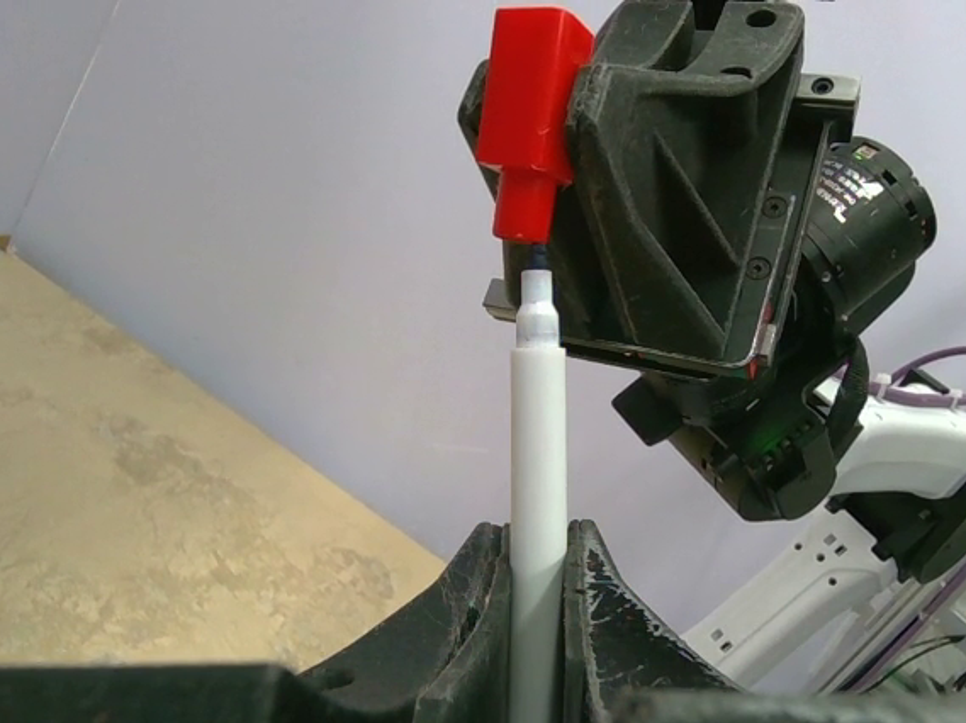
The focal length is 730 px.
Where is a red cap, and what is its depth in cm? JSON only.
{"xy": [542, 41], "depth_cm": 10.8}
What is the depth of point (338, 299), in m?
0.778
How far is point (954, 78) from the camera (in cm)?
72.2
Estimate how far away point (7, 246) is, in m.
0.793
